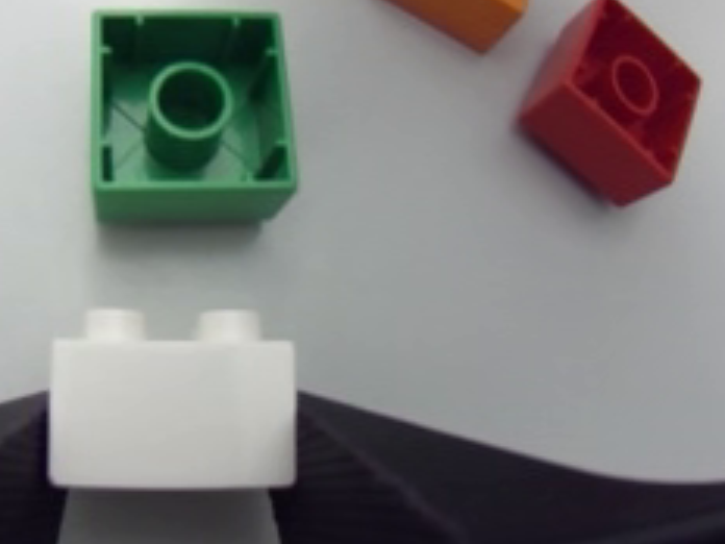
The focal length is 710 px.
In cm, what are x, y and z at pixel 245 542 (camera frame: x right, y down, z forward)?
(-1.9, 4.8, 11.8)

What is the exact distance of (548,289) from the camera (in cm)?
14.8

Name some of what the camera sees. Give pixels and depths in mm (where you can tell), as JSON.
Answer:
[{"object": "small white brick", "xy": [173, 401], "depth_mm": 88}, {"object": "red brick", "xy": [604, 95], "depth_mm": 141}, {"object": "green brick", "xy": [195, 114]}]

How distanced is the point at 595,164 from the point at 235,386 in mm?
94

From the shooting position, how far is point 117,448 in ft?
0.280

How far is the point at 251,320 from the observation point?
106mm

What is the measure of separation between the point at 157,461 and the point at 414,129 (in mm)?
86

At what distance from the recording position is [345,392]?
0.422 feet

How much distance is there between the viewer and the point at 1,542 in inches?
2.68

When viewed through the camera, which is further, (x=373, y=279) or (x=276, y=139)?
(x=373, y=279)

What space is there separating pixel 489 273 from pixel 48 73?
9.5 cm

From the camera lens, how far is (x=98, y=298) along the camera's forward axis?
0.117 m

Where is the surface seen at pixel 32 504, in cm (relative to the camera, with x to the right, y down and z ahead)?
(-4.1, 3.1, 8.1)

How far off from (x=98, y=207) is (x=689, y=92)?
12.9 centimetres

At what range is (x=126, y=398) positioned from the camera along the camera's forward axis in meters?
0.086

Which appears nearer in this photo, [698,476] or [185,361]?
[185,361]

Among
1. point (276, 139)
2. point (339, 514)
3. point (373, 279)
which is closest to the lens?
point (339, 514)

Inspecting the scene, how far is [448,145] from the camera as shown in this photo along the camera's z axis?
14.6 centimetres
